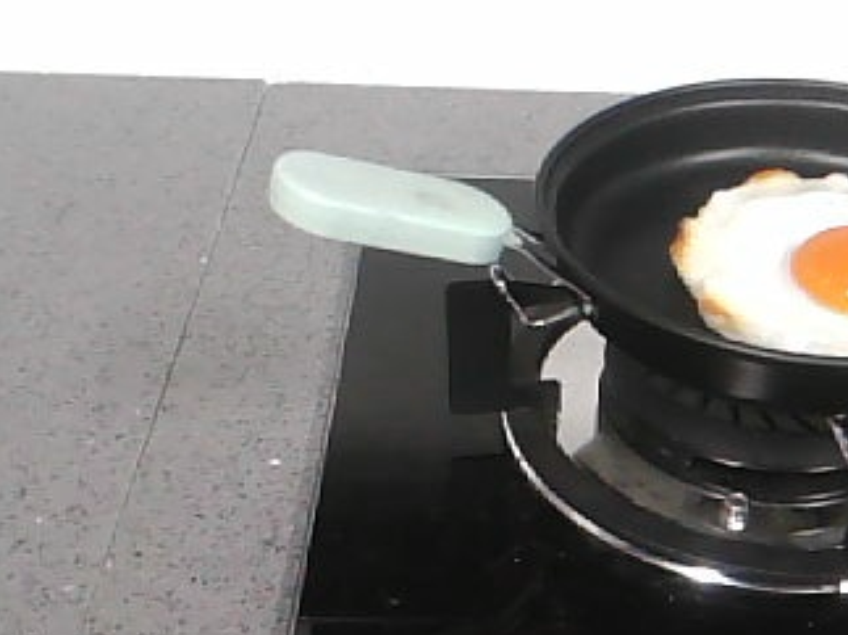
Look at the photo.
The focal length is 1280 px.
Q: What is the maximum extent of the pale green handle?
A: 0.11 meters B: 0.04 meters C: 0.06 meters D: 0.18 meters
A: C
Q: How far does the egg lie from the point of view of this shot?
A: 2.30 meters B: 1.26 meters C: 0.69 meters D: 0.38 meters
A: D
